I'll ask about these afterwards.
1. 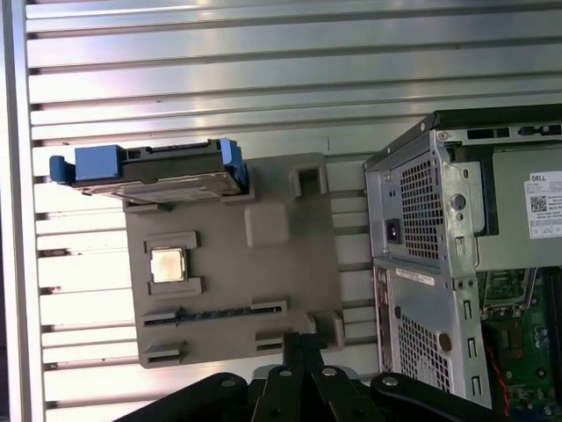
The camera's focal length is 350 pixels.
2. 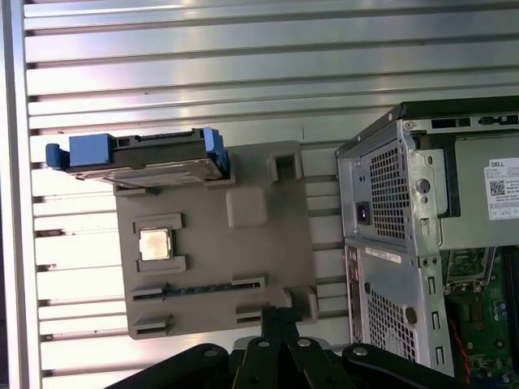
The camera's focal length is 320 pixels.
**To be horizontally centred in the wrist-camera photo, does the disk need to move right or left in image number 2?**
right

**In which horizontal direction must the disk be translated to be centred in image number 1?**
right

